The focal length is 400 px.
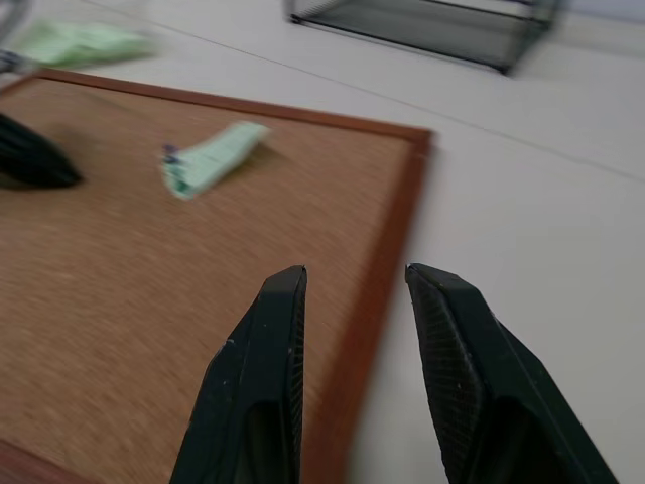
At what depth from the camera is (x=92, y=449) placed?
0.14 m

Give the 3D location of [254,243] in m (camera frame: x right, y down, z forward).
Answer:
(-0.035, 0.000, 0.217)

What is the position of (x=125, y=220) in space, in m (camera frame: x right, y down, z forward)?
(-0.114, -0.014, 0.233)

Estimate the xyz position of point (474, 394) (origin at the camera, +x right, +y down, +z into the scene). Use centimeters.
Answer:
(2.4, 2.4, 6.1)

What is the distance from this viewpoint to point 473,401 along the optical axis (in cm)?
6.1

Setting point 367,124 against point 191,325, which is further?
point 367,124

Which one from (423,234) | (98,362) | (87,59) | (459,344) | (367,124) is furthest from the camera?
(87,59)

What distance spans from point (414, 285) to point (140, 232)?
0.595 ft

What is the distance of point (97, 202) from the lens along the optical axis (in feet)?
0.81

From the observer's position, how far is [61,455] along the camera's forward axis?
0.454 feet

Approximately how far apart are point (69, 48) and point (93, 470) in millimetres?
436

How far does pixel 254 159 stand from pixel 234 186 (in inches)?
1.21

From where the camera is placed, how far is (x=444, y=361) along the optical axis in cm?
7.3

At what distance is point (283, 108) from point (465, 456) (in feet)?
0.99

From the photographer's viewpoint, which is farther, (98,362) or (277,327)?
(98,362)

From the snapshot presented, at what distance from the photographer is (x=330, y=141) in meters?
0.29

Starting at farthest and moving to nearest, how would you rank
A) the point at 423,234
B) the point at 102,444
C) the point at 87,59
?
the point at 87,59 → the point at 423,234 → the point at 102,444

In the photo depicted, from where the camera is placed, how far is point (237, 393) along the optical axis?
0.06 meters

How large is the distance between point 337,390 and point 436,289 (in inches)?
3.65

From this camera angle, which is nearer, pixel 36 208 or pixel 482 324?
pixel 482 324

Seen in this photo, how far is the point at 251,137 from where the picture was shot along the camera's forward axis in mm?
291

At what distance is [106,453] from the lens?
0.456 feet

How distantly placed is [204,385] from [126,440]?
10.7 centimetres
